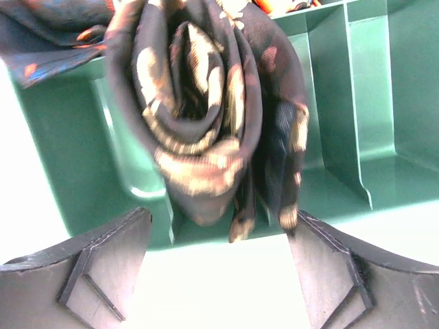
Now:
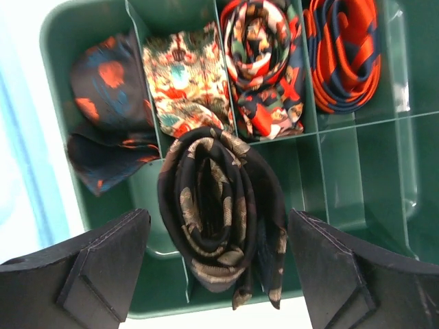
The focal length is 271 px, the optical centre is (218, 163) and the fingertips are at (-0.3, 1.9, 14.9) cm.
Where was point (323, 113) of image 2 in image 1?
out of view
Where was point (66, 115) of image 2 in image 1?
out of view
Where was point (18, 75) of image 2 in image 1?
out of view
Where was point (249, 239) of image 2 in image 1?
[249, 125]
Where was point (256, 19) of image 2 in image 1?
out of view
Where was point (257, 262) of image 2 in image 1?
[262, 177]
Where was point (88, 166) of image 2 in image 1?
[18, 50]
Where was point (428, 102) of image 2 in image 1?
out of view
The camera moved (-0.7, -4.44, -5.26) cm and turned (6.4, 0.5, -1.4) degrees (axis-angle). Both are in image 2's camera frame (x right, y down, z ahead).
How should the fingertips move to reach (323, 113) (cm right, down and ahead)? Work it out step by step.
Match in image 1: out of view, so can't triangulate
Estimated depth: about 23.5 cm
Right of the camera = (x - centre x) * depth / focal length = (323 - 218) * 23.5 / 271 = 9.1 cm
Down from the camera = (y - centre y) * depth / focal length = (113 - 163) * 23.5 / 271 = -4.3 cm
Offset = (right, down, depth) - fingertips = (9.1, -4.3, 23.5) - (-0.3, 1.9, 14.9) = (9.4, -6.2, 8.6) cm
Between the fingers? no
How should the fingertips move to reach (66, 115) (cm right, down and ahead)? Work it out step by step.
Match in image 1: out of view, so can't triangulate
Estimated depth: about 19.7 cm
Right of the camera = (x - centre x) * depth / focal length = (66 - 218) * 19.7 / 271 = -11.0 cm
Down from the camera = (y - centre y) * depth / focal length = (115 - 163) * 19.7 / 271 = -3.5 cm
Offset = (right, down, depth) - fingertips = (-11.0, -3.5, 19.7) - (-0.3, 1.9, 14.9) = (-10.7, -5.4, 4.8) cm
Between the fingers? no
